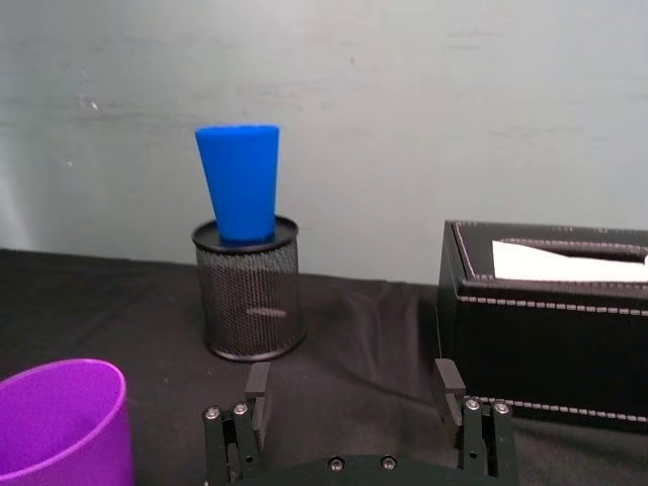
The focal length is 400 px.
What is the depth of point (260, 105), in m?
0.71
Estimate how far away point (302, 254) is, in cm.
80.6
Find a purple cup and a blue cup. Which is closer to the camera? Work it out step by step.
Purple cup: at (64, 414), depth ≈ 19.2 cm
Blue cup: at (237, 154), depth ≈ 27.4 cm
Depths: 19.2 < 27.4
Closer to the camera: purple cup
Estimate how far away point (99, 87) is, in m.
0.76
